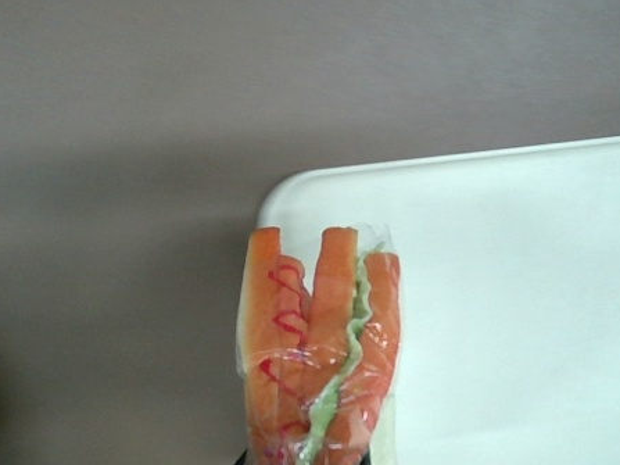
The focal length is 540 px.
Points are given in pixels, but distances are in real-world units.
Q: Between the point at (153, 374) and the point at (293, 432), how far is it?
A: 0.231 m
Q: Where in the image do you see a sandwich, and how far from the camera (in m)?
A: (318, 364), 0.136 m
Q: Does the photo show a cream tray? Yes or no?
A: Yes
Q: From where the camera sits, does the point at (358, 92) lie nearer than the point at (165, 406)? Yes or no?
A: Yes
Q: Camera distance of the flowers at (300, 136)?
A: Flowers not visible
